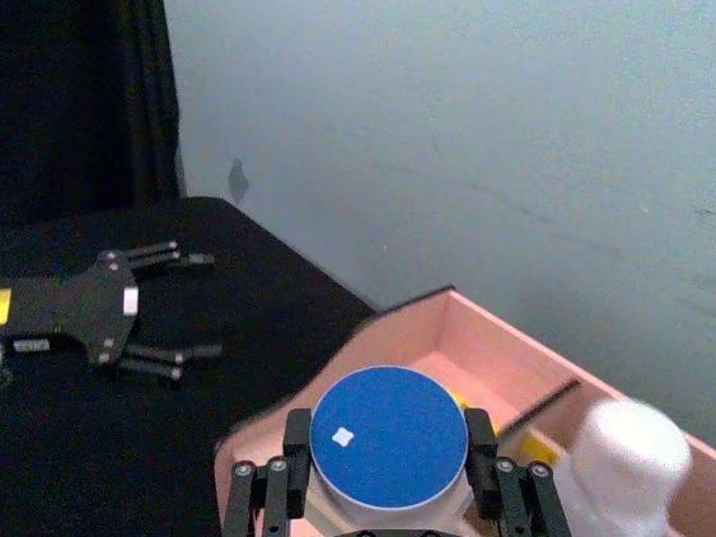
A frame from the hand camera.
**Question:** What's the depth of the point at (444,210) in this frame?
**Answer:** That's 467 millimetres.

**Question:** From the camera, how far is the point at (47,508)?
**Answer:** Somewhere near 338 millimetres.

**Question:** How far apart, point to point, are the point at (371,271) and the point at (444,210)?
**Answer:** Roughly 142 millimetres in a straight line.

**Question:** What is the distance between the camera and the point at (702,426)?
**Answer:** That's 335 millimetres.

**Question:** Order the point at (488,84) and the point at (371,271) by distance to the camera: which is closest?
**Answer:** The point at (488,84) is closer.

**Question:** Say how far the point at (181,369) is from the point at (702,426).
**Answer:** Best guess: 348 millimetres.

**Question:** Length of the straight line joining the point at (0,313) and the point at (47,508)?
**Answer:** Estimated: 142 millimetres.

